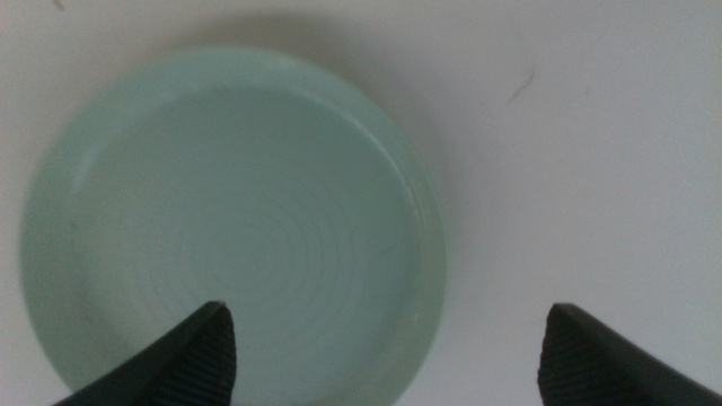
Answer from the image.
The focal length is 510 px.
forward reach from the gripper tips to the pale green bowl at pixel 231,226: 11.5cm
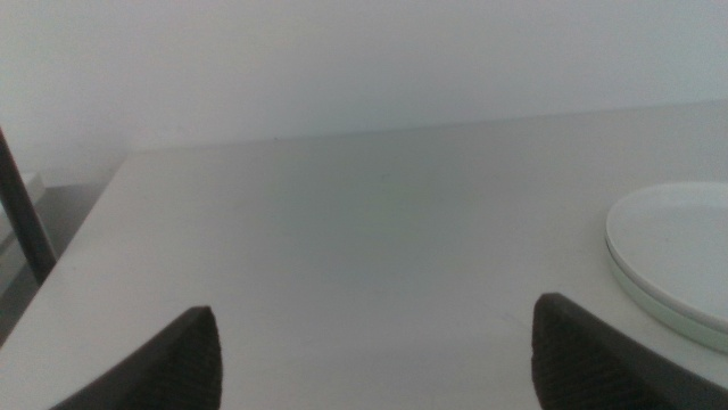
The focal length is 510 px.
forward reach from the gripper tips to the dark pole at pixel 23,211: 26.6cm
